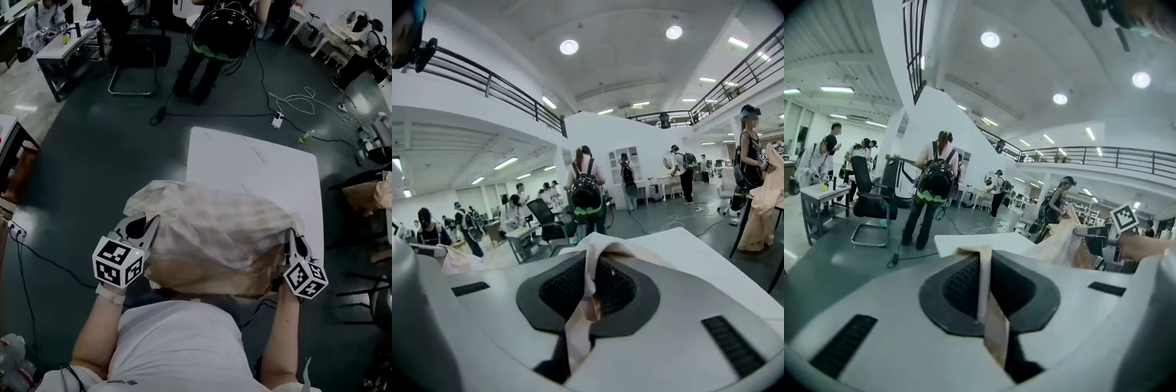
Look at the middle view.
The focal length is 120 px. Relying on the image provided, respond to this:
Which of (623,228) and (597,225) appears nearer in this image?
(597,225)

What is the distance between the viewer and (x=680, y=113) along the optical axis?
414.0 centimetres

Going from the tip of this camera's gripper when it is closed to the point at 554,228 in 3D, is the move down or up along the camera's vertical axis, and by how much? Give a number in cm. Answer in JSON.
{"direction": "down", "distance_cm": 45.9}

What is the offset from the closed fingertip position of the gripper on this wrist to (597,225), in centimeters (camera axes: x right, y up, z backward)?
(12.6, -33.0, -136.4)

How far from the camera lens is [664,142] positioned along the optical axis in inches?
126.41

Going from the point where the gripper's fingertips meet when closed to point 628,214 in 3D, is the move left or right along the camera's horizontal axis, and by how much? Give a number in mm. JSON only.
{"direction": "right", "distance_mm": 1064}

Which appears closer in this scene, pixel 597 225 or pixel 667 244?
pixel 667 244

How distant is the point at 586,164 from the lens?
1.288 meters

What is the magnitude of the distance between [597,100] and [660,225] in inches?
290.69

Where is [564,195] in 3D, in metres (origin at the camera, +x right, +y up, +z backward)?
(-0.708, 0.011, -3.483)

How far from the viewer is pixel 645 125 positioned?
3.230 m

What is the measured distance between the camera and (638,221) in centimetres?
235.3

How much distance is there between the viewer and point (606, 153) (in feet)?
11.867

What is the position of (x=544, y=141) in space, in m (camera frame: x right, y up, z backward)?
(-1.122, 1.409, -2.741)

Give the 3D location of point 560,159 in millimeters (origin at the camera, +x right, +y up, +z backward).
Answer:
(-849, 1101, -3382)

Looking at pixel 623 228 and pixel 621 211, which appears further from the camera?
pixel 621 211

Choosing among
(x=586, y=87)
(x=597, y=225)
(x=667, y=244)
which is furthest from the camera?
(x=586, y=87)

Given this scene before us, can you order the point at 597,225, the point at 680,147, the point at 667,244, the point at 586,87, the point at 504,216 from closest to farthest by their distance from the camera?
1. the point at 667,244
2. the point at 597,225
3. the point at 504,216
4. the point at 680,147
5. the point at 586,87

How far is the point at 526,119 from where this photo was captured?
6.821 feet

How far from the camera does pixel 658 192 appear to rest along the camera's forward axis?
10.649 feet

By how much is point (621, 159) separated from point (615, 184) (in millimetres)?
941

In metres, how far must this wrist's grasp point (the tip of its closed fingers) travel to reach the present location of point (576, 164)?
1.289

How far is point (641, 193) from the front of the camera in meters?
3.554

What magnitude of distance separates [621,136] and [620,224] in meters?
2.782

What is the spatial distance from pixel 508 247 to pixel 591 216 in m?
3.039

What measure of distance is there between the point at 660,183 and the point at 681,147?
1.649 metres

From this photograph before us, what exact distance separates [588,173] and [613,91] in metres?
6.805
